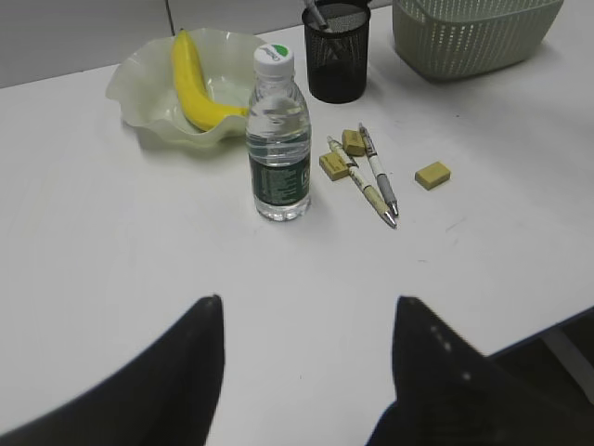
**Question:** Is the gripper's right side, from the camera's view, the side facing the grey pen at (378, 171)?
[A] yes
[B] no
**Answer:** [A] yes

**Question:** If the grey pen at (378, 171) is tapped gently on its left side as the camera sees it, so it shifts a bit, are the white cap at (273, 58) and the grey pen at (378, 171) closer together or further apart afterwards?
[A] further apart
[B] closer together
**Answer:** [A] further apart

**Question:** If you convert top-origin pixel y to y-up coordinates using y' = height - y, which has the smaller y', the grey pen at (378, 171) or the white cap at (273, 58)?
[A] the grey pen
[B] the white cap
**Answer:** [A] the grey pen

